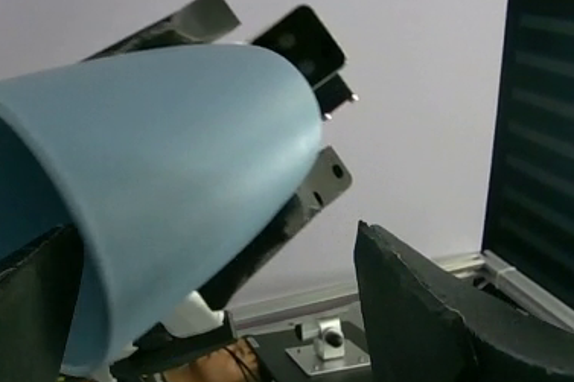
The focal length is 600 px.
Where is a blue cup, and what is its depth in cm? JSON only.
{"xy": [169, 152], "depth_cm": 14.3}
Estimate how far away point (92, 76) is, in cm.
14.9
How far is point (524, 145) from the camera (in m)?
2.838
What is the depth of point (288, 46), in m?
0.324
